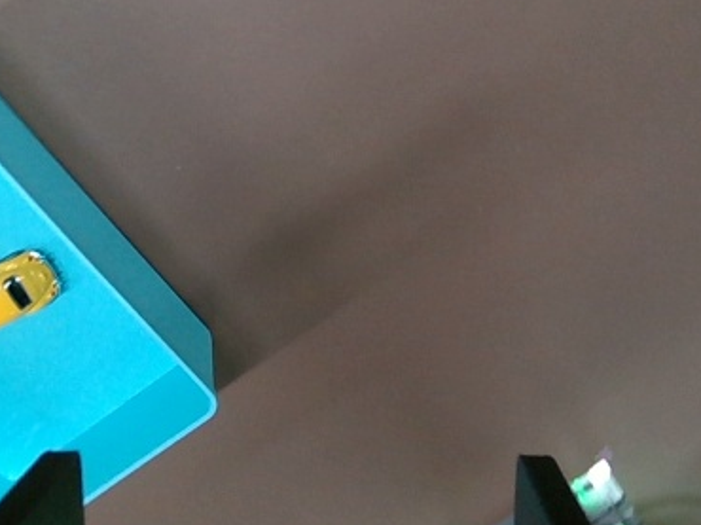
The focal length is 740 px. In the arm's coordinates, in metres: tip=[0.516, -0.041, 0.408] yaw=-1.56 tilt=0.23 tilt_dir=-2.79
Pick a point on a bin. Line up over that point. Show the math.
Bin: at (146, 279)
Where the gripper would land: (291, 110)
Gap right in the picture: about -0.112 m
Gap up in the picture: about -0.117 m
Picture right, in the arm's axes = (cos(yaw), sin(yaw)) = (cos(-1.56), sin(-1.56)) = (0.011, -1.000)
Picture up, in the arm's axes = (-sin(yaw), cos(yaw)) = (1.000, 0.011)
Move = gap right * picture right + gap up * picture up = -0.112 * (0.011, -1.000) + (-0.117) * (1.000, 0.011) = (-0.118, 0.111) m
New position = tip + move = (0.516, -0.041) + (-0.118, 0.111) = (0.398, 0.070) m
Length of the move = sqrt((-0.118)^2 + 0.111^2) = 0.162 m
Lined up before moving (within 0.02 m)? 0.162 >= 0.02, so no
